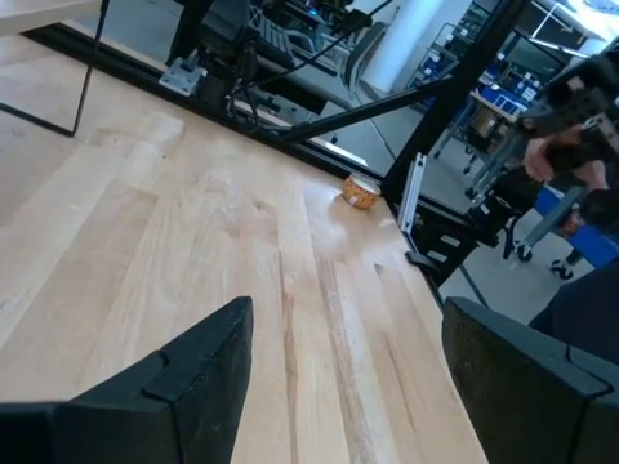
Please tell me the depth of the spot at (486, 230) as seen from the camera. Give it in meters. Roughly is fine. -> ~0.87m
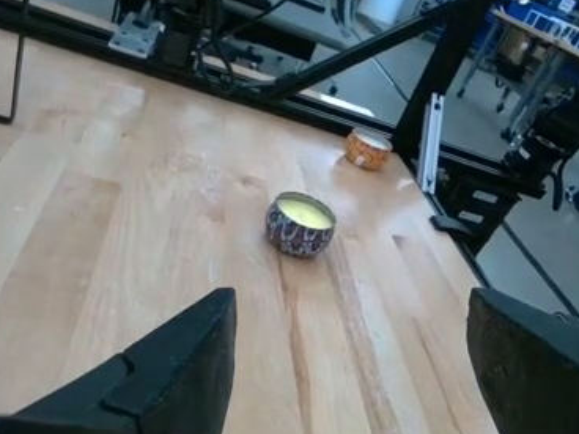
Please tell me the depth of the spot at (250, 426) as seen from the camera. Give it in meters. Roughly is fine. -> ~0.30m
